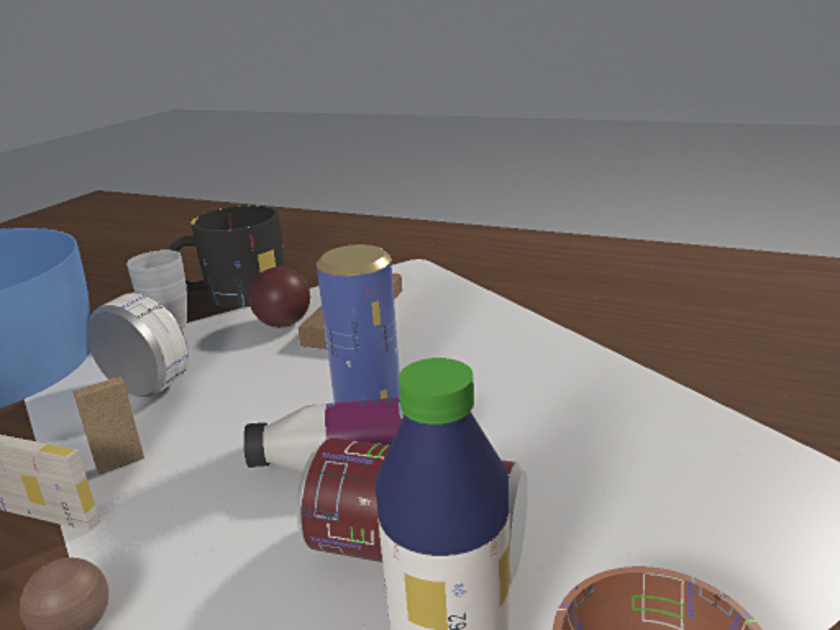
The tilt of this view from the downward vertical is 65 deg.
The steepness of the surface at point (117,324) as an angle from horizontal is 89 deg.
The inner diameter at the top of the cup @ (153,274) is 1.9 inches.
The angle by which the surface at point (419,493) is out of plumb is 25 deg.
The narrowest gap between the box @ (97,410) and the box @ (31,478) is 1.6 inches.
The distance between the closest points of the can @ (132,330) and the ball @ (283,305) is 3.9 inches.
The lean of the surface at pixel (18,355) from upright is 7 deg.
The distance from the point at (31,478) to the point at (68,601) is 4.9 inches.
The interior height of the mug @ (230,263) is 3.4 inches.
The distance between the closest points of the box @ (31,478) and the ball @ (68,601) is 2.4 inches.
